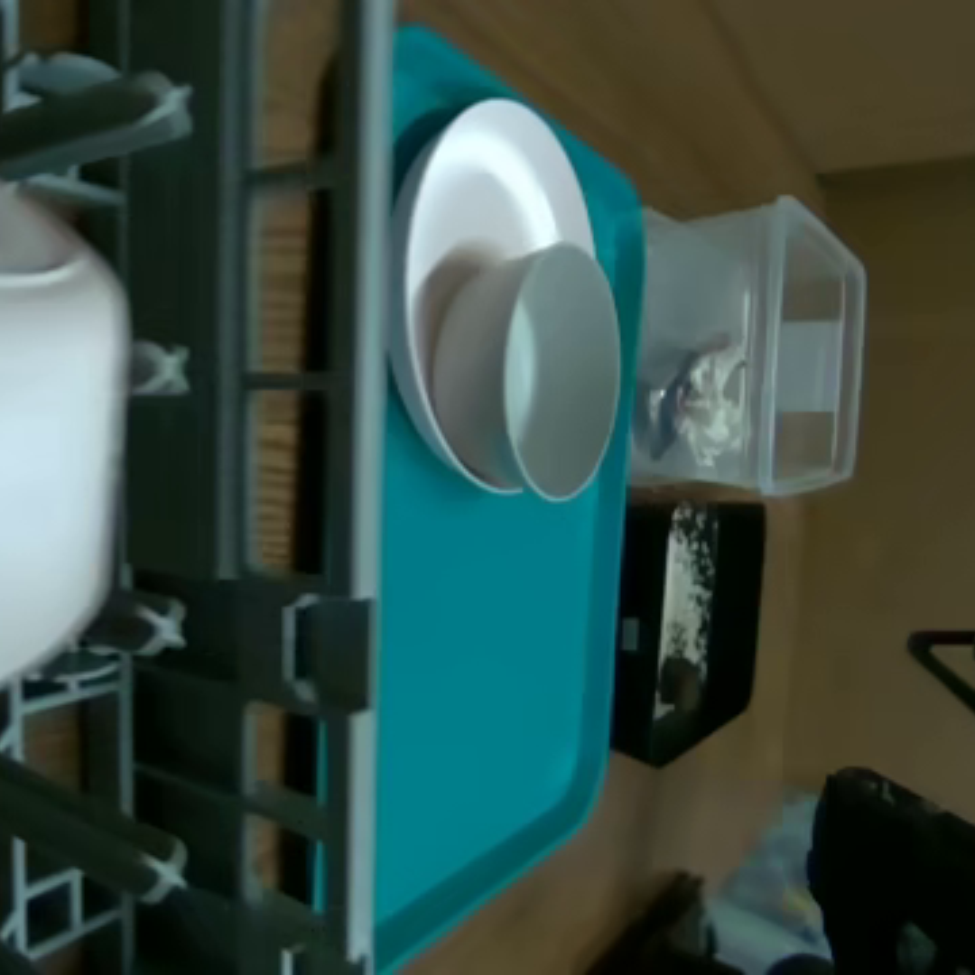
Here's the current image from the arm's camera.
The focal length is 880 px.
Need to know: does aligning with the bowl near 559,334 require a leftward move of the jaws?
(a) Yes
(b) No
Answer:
(b)
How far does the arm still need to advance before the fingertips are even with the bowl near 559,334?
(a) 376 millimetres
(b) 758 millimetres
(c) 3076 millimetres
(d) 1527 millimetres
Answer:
(a)
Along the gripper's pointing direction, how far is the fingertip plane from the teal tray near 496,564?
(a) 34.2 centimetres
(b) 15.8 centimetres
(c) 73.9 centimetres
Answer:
(a)
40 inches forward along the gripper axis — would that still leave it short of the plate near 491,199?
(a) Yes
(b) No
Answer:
(b)
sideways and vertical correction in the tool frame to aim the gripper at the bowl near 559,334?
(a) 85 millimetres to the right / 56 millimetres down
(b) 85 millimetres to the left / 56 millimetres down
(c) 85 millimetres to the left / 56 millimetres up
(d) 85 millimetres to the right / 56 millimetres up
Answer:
(a)
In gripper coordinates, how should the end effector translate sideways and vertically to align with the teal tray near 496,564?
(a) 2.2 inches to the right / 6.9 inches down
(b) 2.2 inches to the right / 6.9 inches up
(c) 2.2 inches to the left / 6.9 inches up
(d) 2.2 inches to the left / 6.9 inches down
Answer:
(a)
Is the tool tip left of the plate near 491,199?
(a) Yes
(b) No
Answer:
(a)
